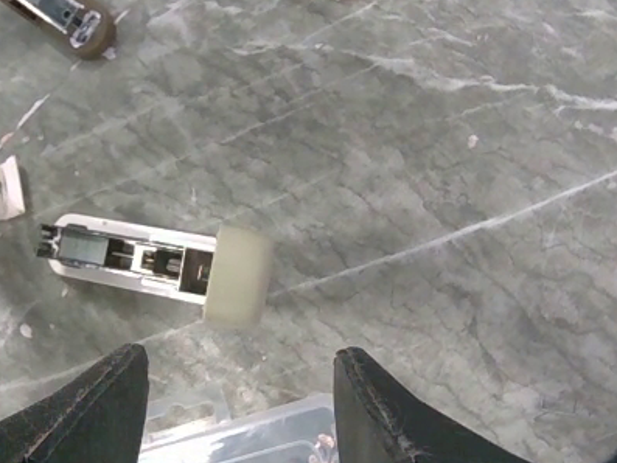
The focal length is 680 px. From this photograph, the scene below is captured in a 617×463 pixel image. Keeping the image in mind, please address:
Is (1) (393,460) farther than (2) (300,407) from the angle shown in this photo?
No

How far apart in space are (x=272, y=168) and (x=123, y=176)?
0.07 metres

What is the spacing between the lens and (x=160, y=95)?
12.59 inches

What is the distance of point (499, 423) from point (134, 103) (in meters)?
0.22

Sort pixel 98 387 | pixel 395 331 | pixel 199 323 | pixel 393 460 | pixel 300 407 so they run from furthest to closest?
pixel 199 323
pixel 395 331
pixel 300 407
pixel 98 387
pixel 393 460

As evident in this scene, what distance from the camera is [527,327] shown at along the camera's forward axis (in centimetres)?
26.7

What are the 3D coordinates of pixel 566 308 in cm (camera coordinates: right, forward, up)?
(9.9, 26.4, -3.0)

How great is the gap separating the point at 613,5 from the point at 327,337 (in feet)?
0.57

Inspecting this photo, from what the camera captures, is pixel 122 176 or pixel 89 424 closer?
pixel 89 424

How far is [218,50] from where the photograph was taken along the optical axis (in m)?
0.32

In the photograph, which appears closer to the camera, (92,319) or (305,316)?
(305,316)

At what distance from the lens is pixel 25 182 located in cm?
33.3

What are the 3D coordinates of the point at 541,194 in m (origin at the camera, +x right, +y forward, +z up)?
(0.091, 0.272, 0.014)

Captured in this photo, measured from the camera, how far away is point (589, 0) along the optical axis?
0.28 m

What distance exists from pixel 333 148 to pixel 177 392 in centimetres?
12.9

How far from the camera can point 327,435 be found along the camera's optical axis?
0.851 ft

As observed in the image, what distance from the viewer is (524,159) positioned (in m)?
0.28

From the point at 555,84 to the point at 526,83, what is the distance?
1.1 centimetres

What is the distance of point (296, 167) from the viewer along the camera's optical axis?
299mm

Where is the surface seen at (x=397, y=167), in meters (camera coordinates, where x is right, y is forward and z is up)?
(0.036, 0.288, 0.027)

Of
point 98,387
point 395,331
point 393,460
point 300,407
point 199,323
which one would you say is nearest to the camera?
point 393,460

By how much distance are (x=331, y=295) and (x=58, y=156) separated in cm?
15.5

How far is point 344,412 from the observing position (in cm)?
12.4
